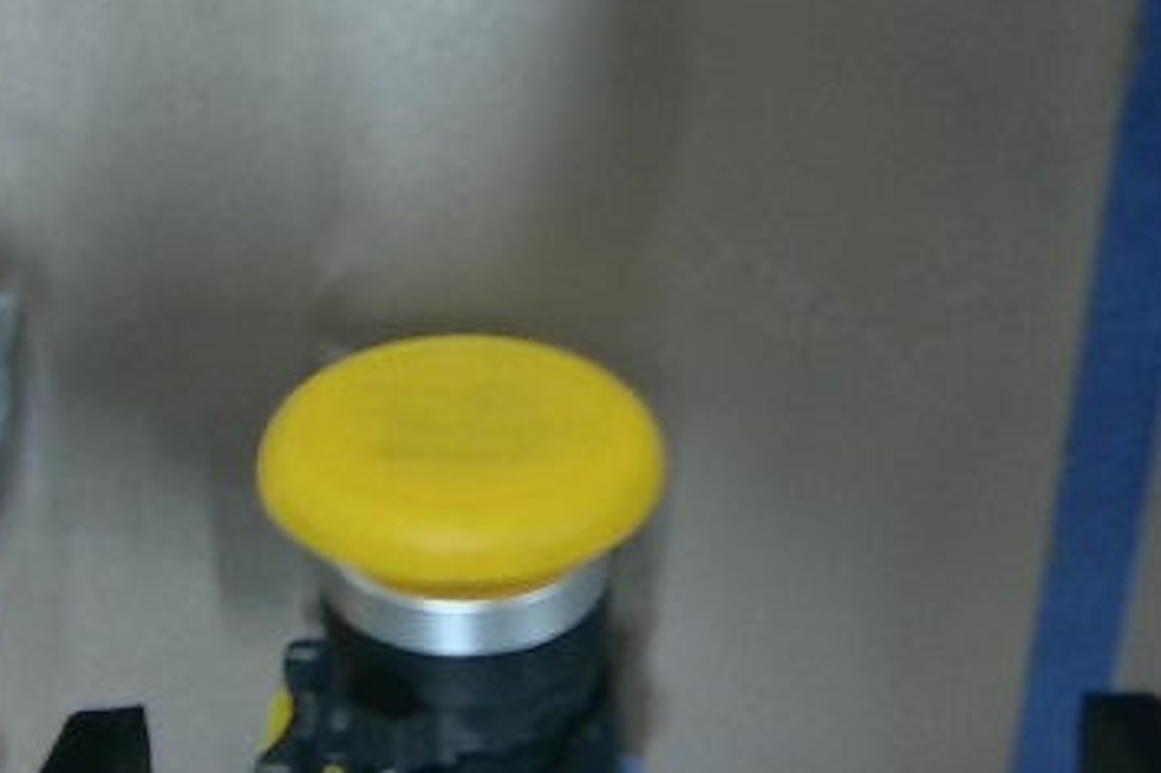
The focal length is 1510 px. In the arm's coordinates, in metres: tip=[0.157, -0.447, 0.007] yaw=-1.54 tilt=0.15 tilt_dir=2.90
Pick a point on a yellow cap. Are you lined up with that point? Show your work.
Yellow cap: pixel (445, 464)
Where the gripper would land: (602, 733)
Gap right in the image ≈ -0.015 m
Gap up in the image ≈ 0.035 m
Image right, in the arm's axes = (cos(yaw), sin(yaw)) = (cos(-1.54), sin(-1.54)) = (0.031, -1.000)
Image up, in the arm's axes = (-sin(yaw), cos(yaw)) = (1.000, 0.031)
Move = gap right × image right + gap up × image up = -0.015 × (0.031, -1.000) + 0.035 × (1.000, 0.031) = (0.035, 0.016) m
Goal = tip + move = (0.157, -0.447) + (0.035, 0.016) = (0.192, -0.431) m
Length of the move = √(0.035² + 0.016²) = 0.038 m
Lined up (within 0.02 m)? 0.038 ≥ 0.02, so no
